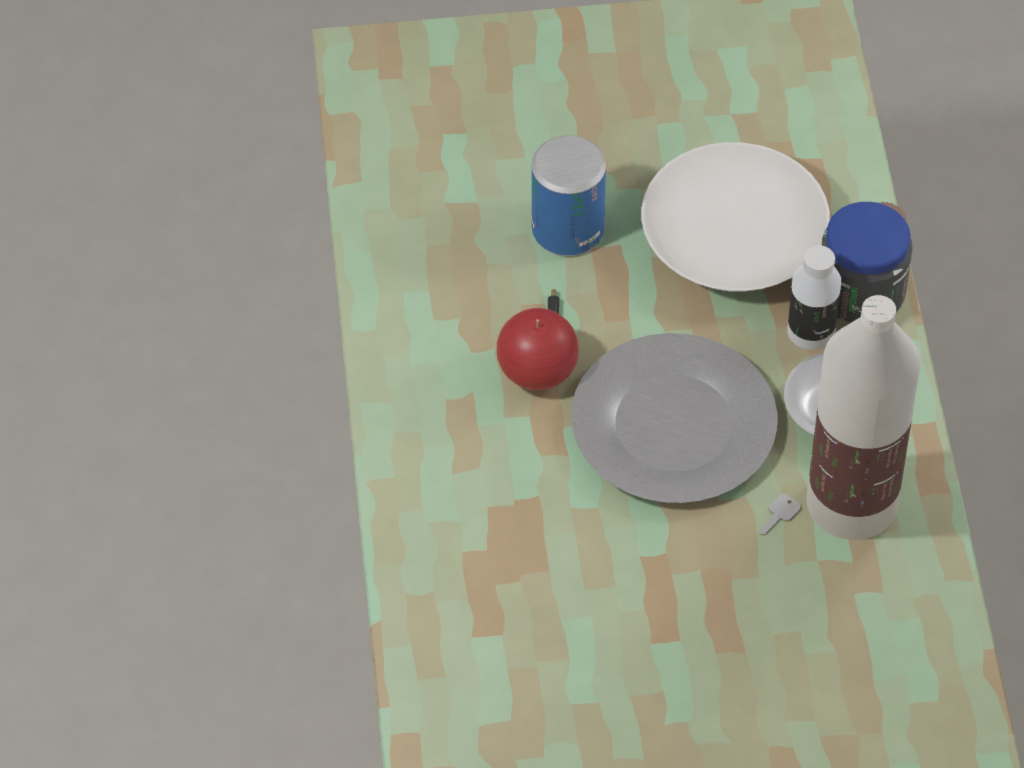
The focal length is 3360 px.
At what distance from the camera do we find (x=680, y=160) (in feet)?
11.249

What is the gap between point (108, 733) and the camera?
13.208ft

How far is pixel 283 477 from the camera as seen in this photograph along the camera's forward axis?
4237mm

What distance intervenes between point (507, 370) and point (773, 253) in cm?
32.0

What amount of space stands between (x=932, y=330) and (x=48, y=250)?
1.169 m

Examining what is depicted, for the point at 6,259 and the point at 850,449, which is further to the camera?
the point at 6,259

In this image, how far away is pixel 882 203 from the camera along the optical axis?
11.180 ft

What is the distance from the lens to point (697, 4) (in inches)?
141.65

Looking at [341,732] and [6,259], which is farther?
[6,259]

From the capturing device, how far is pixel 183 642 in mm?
4098

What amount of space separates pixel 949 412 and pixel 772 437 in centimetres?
107.7

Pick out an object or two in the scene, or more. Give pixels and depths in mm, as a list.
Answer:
- bowl [734, 216]: 3426 mm
- bottle [814, 299]: 3266 mm

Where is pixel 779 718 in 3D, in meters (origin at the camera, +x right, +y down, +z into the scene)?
(0.247, 0.308, 3.093)

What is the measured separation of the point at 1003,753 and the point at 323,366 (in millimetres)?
1488

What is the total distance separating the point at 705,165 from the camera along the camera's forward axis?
11.288 ft

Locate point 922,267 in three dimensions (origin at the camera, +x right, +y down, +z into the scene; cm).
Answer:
(54.1, -15.4, 442.2)

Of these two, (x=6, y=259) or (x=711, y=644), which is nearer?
(x=711, y=644)

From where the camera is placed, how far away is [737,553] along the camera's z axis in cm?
319.7
